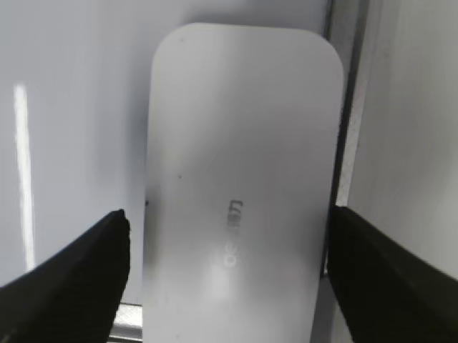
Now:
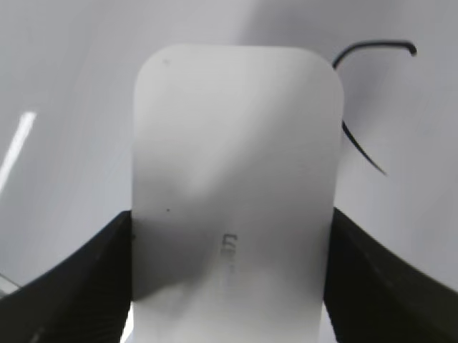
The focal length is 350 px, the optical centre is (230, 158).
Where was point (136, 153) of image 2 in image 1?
moved
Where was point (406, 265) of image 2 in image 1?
on the gripper
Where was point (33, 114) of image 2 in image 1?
out of view
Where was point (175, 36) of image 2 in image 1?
out of view
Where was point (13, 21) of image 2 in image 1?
out of view
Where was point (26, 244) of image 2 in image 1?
out of view
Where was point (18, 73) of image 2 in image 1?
out of view
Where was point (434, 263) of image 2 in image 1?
out of view
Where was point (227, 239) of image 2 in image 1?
moved
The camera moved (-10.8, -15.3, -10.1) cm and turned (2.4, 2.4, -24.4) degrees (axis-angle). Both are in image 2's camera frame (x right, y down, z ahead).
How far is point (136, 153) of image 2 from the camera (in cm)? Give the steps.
Match in image 1: it moved, so can't triangulate
Estimated depth ≈ 10.5 cm
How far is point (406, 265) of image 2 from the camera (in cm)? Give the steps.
Match in image 1: it moves with the camera, so can't triangulate
Estimated depth ≈ 8.4 cm
